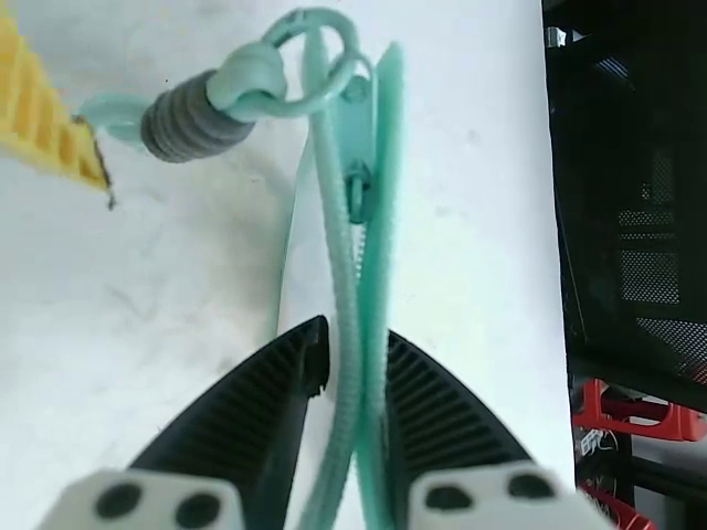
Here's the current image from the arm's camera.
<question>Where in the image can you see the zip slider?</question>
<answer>356,190</answer>
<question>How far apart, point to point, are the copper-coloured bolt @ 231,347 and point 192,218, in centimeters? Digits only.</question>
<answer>not visible</answer>
